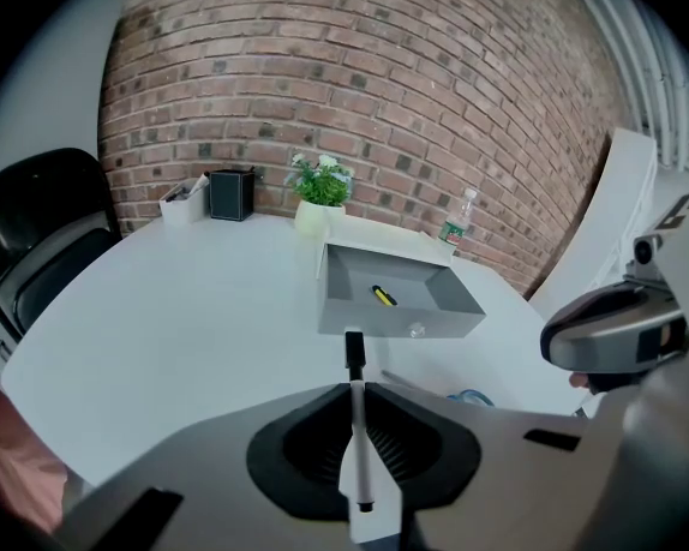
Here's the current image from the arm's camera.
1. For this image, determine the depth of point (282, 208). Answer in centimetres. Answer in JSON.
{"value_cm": 51.2}
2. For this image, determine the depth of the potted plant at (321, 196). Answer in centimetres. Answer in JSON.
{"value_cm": 40.2}
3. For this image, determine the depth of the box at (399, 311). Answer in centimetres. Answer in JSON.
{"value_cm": 19.0}
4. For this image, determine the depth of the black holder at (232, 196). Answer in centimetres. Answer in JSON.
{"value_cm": 38.8}
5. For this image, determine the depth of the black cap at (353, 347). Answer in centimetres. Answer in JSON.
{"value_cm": 12.7}
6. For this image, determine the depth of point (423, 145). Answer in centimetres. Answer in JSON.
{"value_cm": 44.4}
